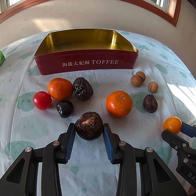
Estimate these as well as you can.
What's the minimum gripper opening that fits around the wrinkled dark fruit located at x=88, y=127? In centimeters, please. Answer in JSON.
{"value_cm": 3.4}

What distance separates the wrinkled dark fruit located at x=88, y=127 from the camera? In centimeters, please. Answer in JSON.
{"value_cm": 10.5}

